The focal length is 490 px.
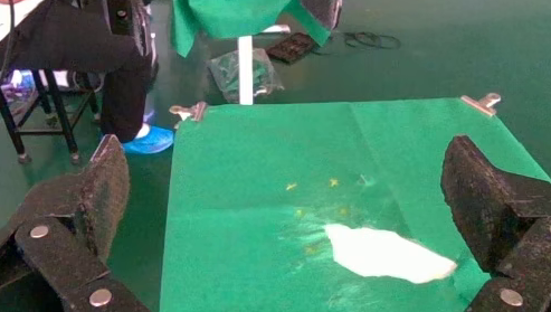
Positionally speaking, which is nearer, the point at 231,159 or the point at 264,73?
the point at 231,159

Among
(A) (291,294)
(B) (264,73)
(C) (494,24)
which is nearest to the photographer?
(A) (291,294)

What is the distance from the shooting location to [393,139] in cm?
86.7

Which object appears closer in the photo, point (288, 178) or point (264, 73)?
point (288, 178)

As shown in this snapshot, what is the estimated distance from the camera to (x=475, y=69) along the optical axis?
2159 millimetres

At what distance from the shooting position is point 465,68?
2.170 meters

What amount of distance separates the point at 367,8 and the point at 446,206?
2104 mm

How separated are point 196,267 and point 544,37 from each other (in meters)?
2.367

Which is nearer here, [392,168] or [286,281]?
[286,281]

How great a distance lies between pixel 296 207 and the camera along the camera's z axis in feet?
2.406

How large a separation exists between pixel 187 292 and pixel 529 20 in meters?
2.551

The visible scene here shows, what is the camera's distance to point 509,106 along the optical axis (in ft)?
6.389

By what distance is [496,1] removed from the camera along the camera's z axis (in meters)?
2.720

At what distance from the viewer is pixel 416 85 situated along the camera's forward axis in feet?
6.761

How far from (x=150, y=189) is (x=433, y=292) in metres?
1.375

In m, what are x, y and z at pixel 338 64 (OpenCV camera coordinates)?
(0.276, -0.412, 2.172)

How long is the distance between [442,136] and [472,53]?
158.8 cm

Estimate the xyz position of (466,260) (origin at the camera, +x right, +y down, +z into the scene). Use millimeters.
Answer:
(248, 134, 660)

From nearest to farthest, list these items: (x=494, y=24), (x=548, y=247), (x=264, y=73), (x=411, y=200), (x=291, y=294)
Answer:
(x=548, y=247)
(x=291, y=294)
(x=411, y=200)
(x=264, y=73)
(x=494, y=24)

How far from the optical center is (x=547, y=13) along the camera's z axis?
2.605 meters

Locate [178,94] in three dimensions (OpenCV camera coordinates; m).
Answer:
(-0.438, -0.277, 2.157)

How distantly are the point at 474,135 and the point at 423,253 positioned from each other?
0.306m

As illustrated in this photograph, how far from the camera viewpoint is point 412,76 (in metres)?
2.110
